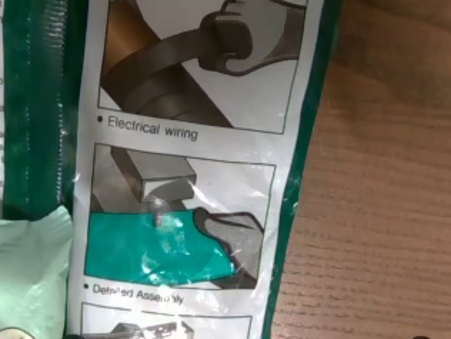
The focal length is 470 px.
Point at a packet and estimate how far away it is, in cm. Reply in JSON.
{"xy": [211, 13], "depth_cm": 11.7}
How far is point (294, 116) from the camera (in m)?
0.131
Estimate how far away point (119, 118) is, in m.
0.120
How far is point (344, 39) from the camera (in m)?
0.134
